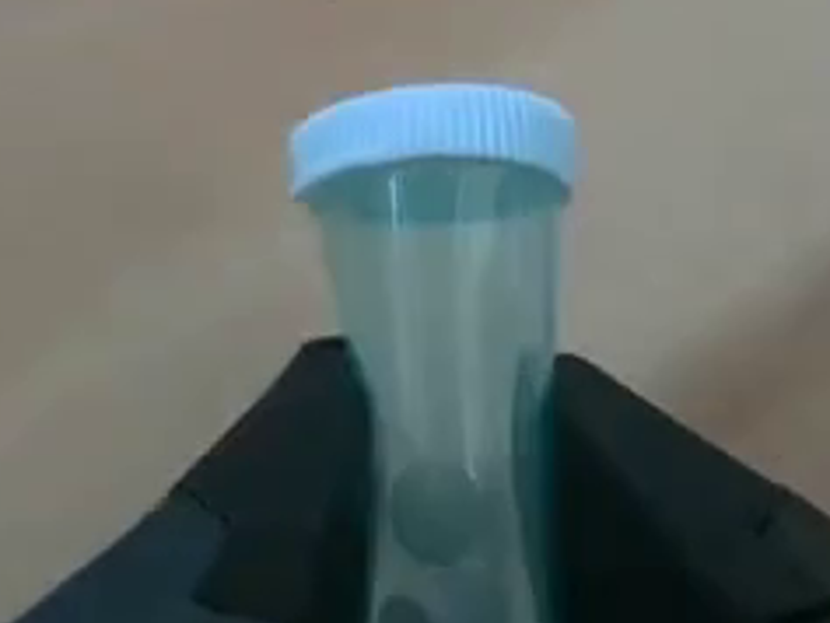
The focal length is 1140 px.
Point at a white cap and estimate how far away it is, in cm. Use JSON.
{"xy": [418, 120], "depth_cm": 9.1}
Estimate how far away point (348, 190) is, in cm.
9.3
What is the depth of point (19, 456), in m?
0.129
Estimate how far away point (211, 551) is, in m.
0.067
